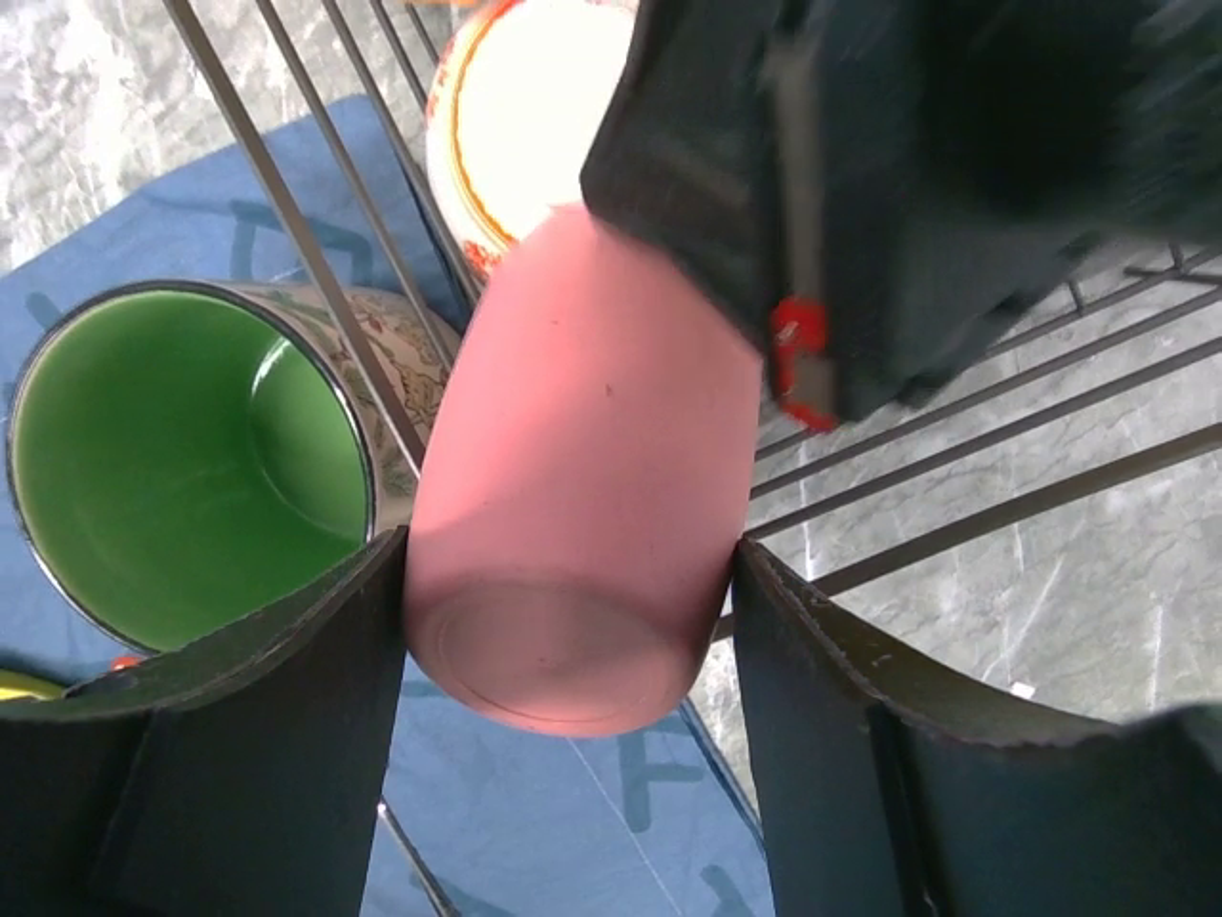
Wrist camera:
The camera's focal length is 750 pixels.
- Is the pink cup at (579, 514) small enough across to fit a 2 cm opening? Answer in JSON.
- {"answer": false}
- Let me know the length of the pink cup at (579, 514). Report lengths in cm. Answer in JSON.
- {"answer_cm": 9.4}
